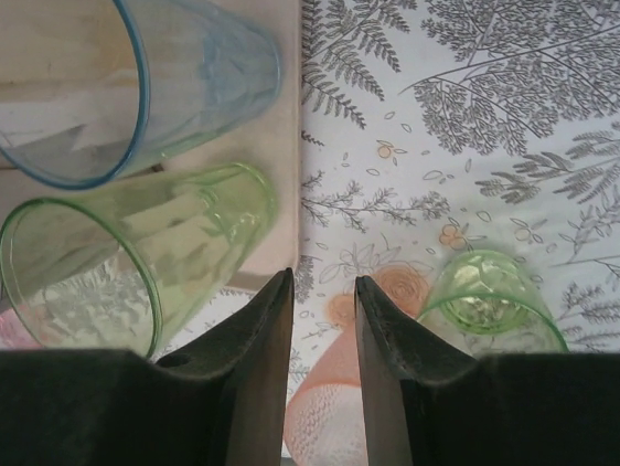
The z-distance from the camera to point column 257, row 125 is 280 mm.
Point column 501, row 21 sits 217 mm from the camera.
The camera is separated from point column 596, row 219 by 231 mm.
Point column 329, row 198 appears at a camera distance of 283 mm.
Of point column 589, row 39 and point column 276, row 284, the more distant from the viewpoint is point column 589, row 39.
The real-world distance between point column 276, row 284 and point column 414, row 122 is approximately 158 mm.
